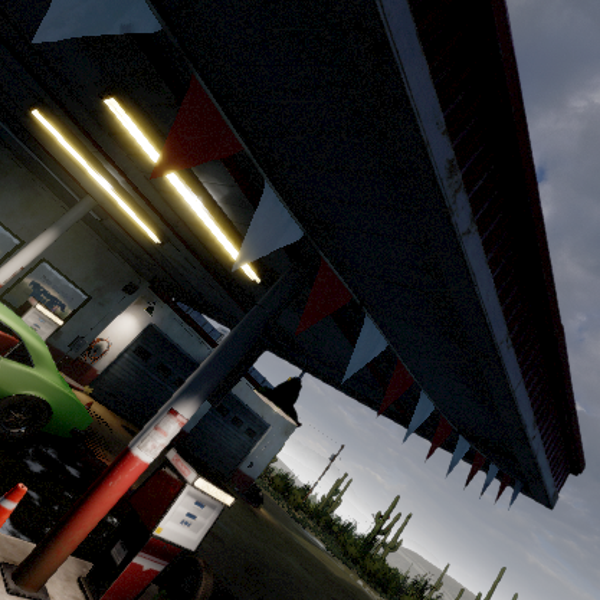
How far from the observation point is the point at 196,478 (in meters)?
4.76

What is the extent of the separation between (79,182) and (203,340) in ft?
30.4

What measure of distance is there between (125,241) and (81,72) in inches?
334

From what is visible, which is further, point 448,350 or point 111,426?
point 111,426

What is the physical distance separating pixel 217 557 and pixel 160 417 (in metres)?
6.78

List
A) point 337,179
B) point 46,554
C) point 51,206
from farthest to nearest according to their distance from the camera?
point 51,206 > point 46,554 > point 337,179

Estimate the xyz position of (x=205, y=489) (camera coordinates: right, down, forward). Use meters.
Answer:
(-0.97, 2.01, 4.87)

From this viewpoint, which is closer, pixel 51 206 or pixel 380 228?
pixel 380 228

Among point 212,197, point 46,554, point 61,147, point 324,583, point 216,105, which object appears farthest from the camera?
point 324,583

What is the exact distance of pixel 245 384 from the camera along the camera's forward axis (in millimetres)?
20403

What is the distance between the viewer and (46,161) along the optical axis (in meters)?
11.6

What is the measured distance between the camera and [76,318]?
14763 mm

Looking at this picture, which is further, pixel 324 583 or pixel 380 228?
pixel 324 583

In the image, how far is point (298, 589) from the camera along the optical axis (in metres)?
12.6

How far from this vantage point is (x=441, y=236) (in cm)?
284

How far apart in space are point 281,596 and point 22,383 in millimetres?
7429

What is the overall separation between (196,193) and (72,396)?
4378 mm

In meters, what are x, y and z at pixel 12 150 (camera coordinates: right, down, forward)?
(-7.15, -3.72, 12.69)

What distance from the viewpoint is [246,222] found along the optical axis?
595 cm

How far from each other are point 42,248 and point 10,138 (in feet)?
14.0

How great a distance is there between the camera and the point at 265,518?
21106mm

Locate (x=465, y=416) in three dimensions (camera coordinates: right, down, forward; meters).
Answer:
(2.28, 1.60, 6.01)

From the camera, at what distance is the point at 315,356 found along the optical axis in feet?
30.2
